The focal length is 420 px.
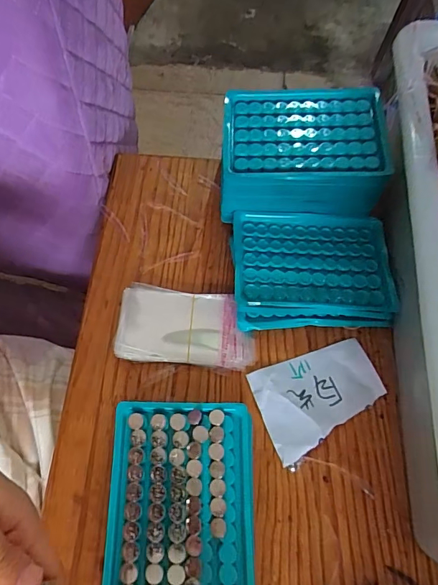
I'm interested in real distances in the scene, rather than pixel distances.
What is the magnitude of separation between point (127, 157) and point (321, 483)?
0.350 meters

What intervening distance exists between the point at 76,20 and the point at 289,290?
0.262 meters

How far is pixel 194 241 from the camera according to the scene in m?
0.395

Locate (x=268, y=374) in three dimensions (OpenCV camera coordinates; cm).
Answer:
(3.9, 6.5, 34.3)

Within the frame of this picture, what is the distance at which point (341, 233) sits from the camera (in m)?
0.386

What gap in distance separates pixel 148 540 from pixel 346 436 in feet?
0.531

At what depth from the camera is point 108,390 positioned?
1.085ft

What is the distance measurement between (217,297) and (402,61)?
0.222m

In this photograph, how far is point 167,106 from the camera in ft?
3.847

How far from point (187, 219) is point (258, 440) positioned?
0.685 ft

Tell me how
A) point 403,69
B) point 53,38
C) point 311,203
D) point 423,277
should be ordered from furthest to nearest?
point 311,203 > point 403,69 > point 53,38 > point 423,277

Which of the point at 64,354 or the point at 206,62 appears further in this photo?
the point at 206,62

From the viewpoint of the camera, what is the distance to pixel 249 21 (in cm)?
132.6

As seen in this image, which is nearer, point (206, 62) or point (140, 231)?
point (140, 231)

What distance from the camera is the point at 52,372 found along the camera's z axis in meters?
0.370

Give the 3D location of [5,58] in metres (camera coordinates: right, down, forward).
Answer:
(-0.143, -0.157, 0.272)

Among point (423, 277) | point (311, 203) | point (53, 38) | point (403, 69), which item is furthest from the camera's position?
point (311, 203)

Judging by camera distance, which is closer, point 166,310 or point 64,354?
point 166,310

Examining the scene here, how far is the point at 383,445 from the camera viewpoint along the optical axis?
1.080 ft

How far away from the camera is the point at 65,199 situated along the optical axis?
1.234 feet

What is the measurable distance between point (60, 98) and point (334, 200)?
233mm

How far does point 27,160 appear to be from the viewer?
338 millimetres

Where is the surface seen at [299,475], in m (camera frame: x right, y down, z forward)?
(0.057, 0.133, 0.315)
